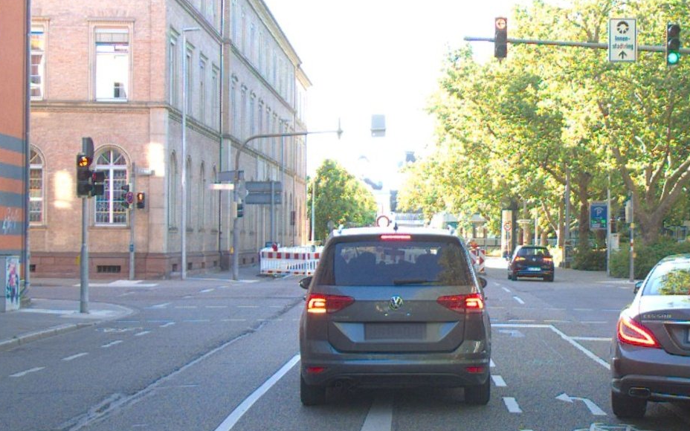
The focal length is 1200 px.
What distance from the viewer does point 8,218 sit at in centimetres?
2538

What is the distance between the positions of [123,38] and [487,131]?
1258 inches

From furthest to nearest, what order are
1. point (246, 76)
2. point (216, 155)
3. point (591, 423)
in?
point (246, 76) > point (216, 155) > point (591, 423)

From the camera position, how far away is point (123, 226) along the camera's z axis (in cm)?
4377

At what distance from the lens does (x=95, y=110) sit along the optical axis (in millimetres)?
43620

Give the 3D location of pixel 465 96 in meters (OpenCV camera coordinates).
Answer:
(6.92, -6.54, 68.90)

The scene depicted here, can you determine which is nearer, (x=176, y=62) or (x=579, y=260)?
(x=176, y=62)

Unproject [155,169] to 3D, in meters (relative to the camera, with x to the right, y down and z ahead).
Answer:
(-6.71, -1.56, 43.45)

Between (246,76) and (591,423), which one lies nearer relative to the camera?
(591,423)

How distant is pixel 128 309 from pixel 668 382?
19636 mm

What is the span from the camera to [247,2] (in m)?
62.0

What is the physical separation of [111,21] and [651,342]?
3669 cm

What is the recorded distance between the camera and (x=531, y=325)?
71.2ft

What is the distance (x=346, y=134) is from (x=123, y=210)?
8.97 m

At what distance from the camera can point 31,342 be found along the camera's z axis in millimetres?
19249

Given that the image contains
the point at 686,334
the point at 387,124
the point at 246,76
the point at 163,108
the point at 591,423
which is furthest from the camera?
the point at 246,76

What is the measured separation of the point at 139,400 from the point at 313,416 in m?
2.31

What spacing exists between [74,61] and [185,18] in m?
5.39

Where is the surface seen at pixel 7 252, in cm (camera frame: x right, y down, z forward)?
(-692, 73, 2538)

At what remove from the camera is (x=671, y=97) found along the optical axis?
53.0 metres

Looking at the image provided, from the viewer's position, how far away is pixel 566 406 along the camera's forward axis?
36.2 ft

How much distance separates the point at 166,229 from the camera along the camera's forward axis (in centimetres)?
4349
